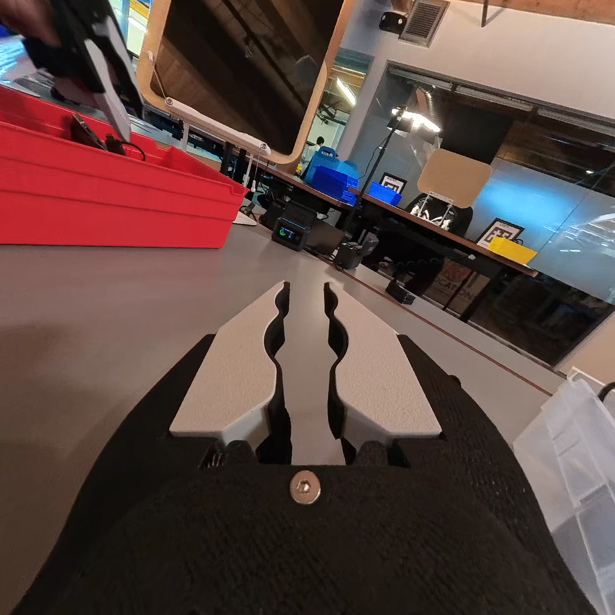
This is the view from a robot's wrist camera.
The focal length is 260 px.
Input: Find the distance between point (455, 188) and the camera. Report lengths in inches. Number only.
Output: 59.1
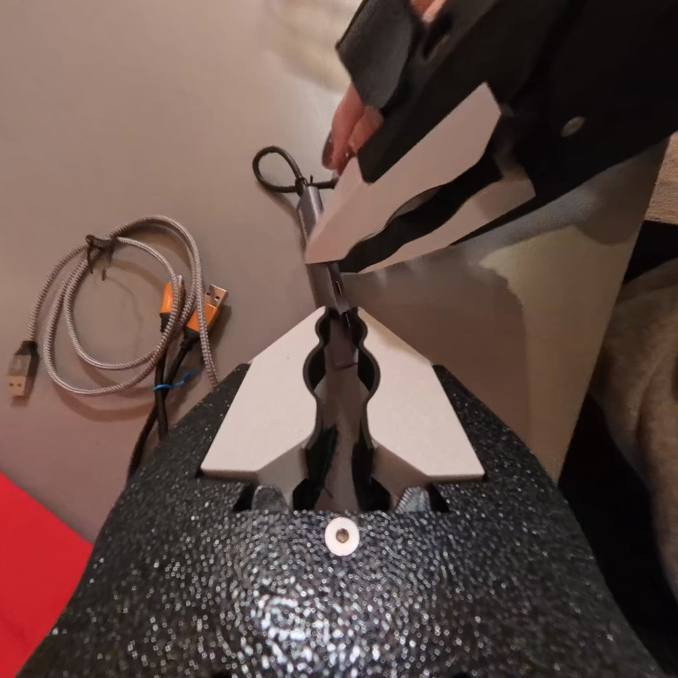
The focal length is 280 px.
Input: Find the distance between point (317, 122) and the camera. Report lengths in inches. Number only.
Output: 8.0
